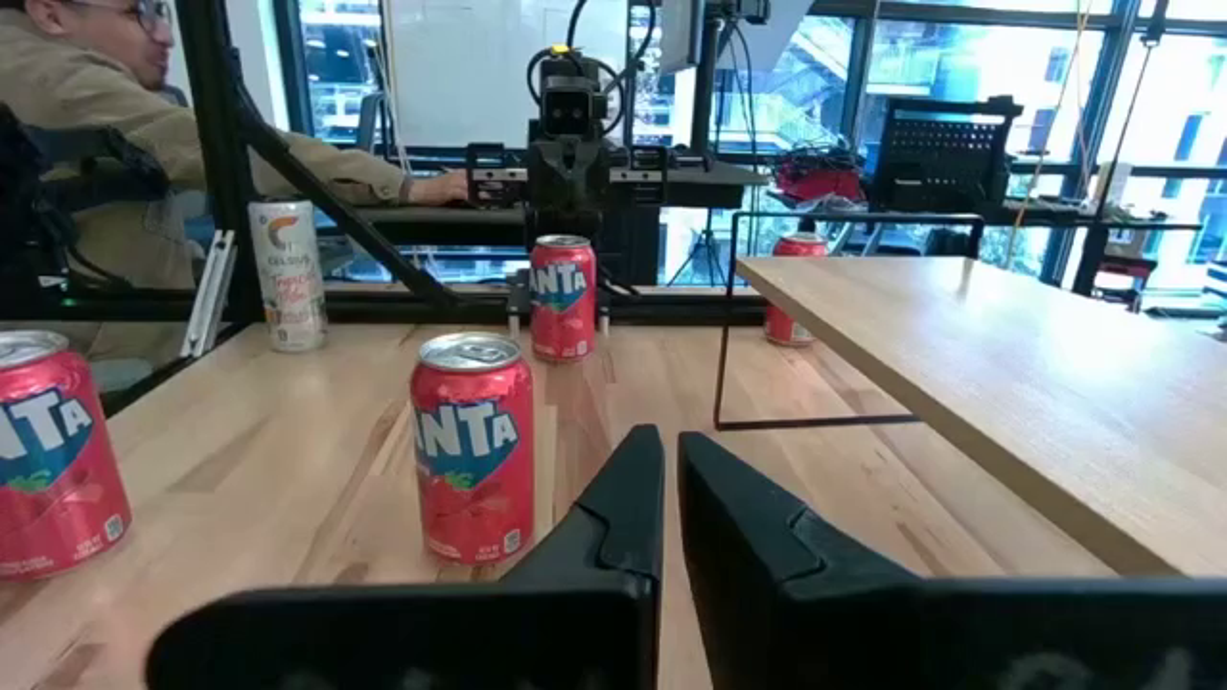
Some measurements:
the red can seen at column 66, row 514 is the destination; in depth from the camera, the canned beverage seen at column 282, row 221 goes closer
In this shot, the vertical image direction of the red can seen at column 66, row 514 with respect to the canned beverage seen at column 282, row 221 is down.
